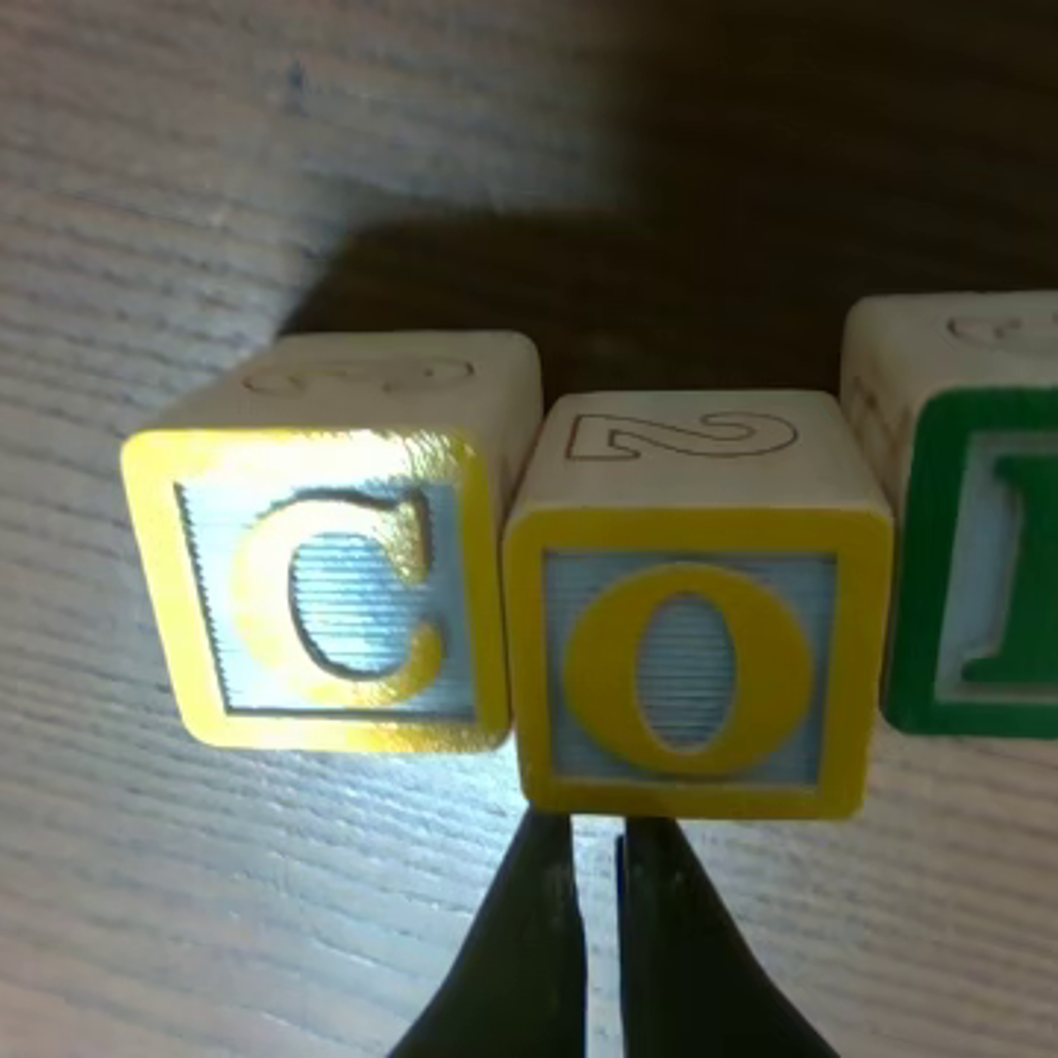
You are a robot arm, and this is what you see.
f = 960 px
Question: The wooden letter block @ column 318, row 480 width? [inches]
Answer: 1.1 inches

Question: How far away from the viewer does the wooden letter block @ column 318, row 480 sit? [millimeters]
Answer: 73 millimeters

